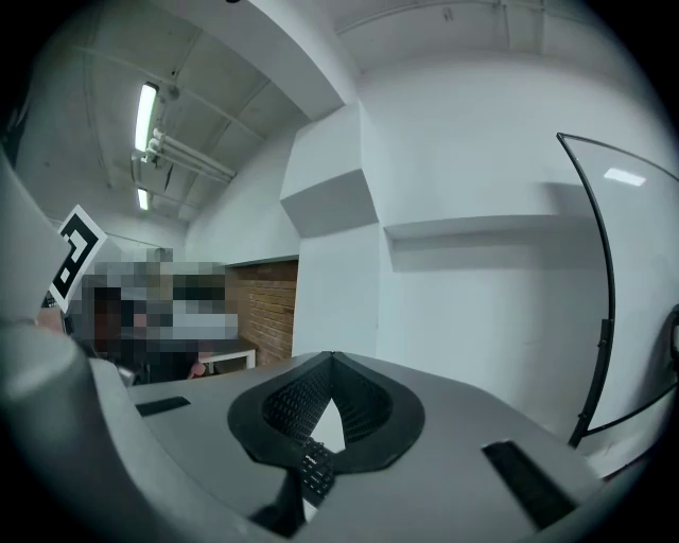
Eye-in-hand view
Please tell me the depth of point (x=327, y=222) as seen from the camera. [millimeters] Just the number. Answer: 665
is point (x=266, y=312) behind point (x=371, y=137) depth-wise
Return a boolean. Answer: true
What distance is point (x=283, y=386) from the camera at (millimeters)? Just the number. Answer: 63
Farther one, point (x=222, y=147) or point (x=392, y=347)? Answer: point (x=222, y=147)
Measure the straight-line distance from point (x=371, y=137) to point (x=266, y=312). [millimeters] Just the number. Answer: 1290
